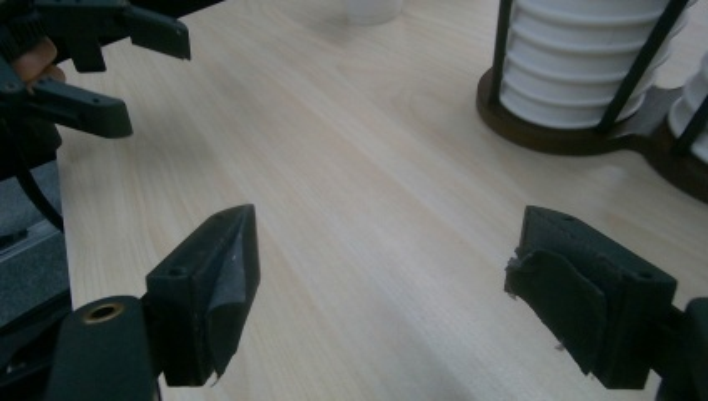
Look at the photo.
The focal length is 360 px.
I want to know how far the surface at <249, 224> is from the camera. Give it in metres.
0.092 metres

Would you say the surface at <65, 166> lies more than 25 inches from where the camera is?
Nope

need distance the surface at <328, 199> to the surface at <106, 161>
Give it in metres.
0.193 metres

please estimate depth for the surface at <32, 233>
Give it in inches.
44.3 inches

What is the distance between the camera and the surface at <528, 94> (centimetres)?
21.0 centimetres

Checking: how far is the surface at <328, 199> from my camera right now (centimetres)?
22.2 centimetres

